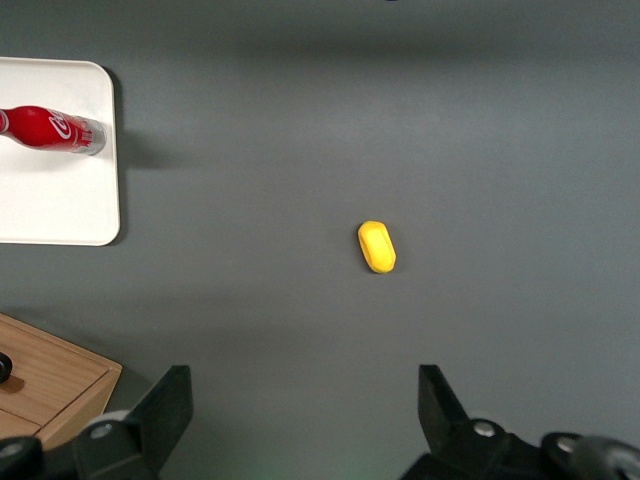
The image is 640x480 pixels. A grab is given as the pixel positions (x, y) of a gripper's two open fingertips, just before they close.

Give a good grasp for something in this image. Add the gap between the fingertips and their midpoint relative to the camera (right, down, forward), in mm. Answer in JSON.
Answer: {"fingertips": [[356, 253], [394, 238]], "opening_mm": 63, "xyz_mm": [77, 8, 588]}

